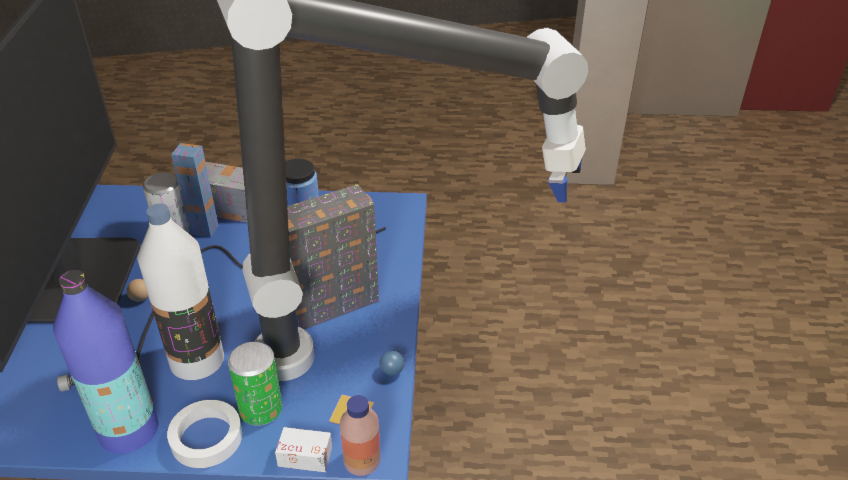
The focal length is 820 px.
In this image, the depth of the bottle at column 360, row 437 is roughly 1.12 m.
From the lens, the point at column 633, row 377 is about 2.20 m away.
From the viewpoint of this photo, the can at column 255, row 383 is 1.18 m away.
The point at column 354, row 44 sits 1.02 m from the camera.
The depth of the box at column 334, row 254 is 1.33 m.
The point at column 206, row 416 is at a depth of 1.25 m.
